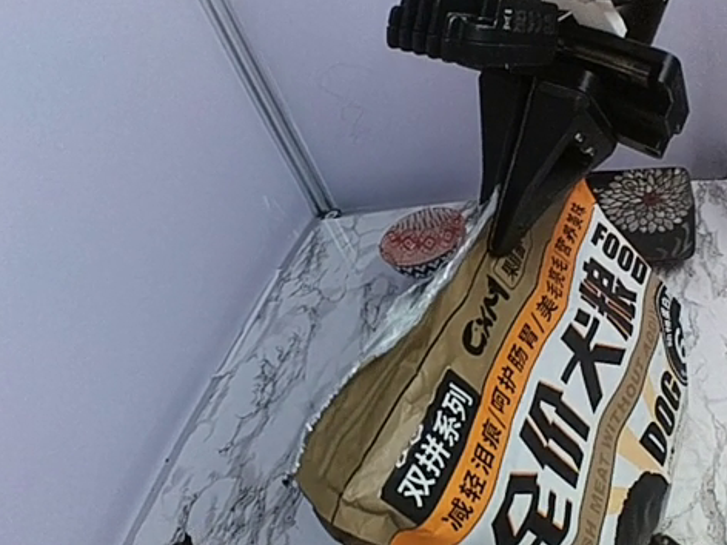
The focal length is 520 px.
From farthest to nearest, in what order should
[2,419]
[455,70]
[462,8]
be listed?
[455,70] → [2,419] → [462,8]

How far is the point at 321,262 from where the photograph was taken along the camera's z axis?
0.832m

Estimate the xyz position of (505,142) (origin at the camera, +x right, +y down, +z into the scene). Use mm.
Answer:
(57, -53, 201)

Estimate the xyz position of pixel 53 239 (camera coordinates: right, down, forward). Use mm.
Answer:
(-371, -44, 548)

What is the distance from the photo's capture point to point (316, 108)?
86.5 centimetres

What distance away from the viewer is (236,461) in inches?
23.06

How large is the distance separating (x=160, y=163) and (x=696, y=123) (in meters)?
0.770

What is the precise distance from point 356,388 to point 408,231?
55.6 cm

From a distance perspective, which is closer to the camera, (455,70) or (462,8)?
(462,8)

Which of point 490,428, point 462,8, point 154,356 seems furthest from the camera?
point 154,356

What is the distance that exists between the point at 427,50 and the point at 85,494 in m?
0.637

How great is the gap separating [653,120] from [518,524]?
0.175 metres

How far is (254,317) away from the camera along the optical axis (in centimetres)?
79.2

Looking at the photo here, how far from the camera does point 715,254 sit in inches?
19.95

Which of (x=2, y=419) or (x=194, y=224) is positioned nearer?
(x=2, y=419)

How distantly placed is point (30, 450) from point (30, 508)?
69 mm

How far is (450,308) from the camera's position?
20.0 cm

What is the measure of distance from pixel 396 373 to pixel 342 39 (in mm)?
704

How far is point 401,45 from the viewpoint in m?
0.140

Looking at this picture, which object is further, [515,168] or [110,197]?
[110,197]

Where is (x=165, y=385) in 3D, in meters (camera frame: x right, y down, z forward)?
(-0.276, 0.152, 0.673)

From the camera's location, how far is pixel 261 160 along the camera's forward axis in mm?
875

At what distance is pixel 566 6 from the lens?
0.571ft
